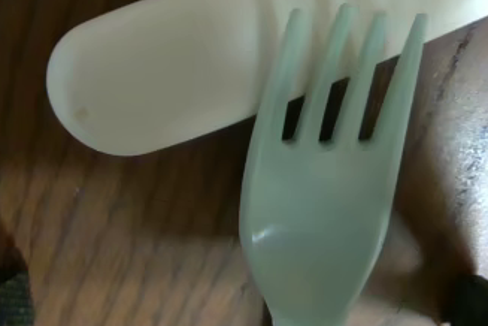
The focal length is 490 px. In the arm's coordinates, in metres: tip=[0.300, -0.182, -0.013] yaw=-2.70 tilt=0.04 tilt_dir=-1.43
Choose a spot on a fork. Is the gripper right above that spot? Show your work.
Fork: at (318, 184)
Spot straight below the gripper: (234, 302)
Gap right in the picture ≈ 0.013 m
Gap up in the picture ≈ 0.030 m
Picture right, in the arm's axes = (cos(yaw), sin(yaw)) = (cos(-2.70), sin(-2.70)) = (-0.904, -0.427)
Picture up, in the arm's axes = (-sin(yaw), cos(yaw)) = (0.427, -0.904)
Move = gap right · picture right + gap up · picture up = 0.013 · (-0.904, -0.427) + 0.030 · (0.427, -0.904) = (0.001, -0.033) m
Target = tip + move = (0.300, -0.182) + (0.001, -0.033) = (0.301, -0.215) m
Distance to move = √(0.001² + (-0.033)²) = 0.033 m
Lined up (within 0.02 m)? 0.033 ≥ 0.02, so no
